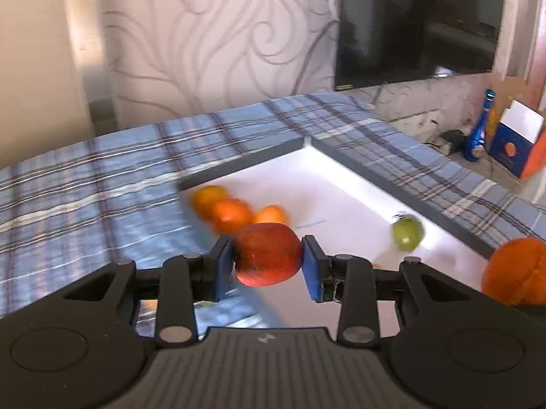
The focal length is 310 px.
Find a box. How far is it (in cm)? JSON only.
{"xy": [518, 146], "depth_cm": 98.7}
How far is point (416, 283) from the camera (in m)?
0.077
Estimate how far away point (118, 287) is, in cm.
7.6
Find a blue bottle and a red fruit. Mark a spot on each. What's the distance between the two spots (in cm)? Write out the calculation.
Blue bottle: at (475, 150), depth ~ 106.8 cm
Red fruit: at (267, 247), depth ~ 13.3 cm
Difference in the image plane ~ 86.0 cm
Depth difference = 106.8 - 13.3 = 93.5 cm
Total distance = sqrt(difference in the image plane**2 + depth difference**2) = sqrt(86.0**2 + 93.5**2) = 127.0 cm
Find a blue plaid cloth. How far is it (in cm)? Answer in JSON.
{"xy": [23, 232], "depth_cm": 27.1}
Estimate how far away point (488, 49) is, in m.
0.937
